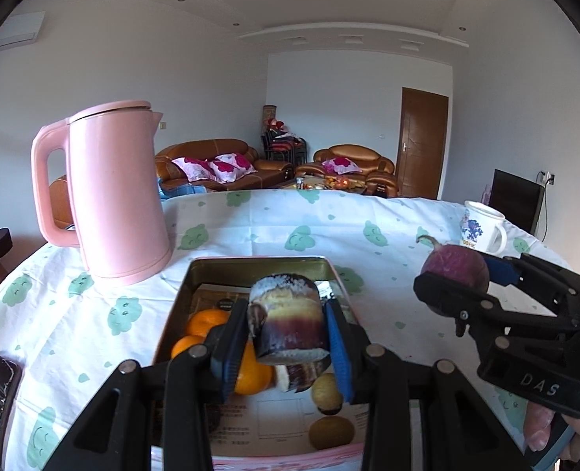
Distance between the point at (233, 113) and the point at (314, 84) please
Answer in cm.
164 cm
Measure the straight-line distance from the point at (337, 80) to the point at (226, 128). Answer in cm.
218 cm
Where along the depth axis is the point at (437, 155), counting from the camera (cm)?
350 cm
